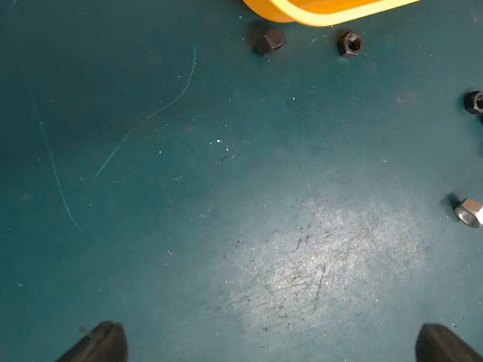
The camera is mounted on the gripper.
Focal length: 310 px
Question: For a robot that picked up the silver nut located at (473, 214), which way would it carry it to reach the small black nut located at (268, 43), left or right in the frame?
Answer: left

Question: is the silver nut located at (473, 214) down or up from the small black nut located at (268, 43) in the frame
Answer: down

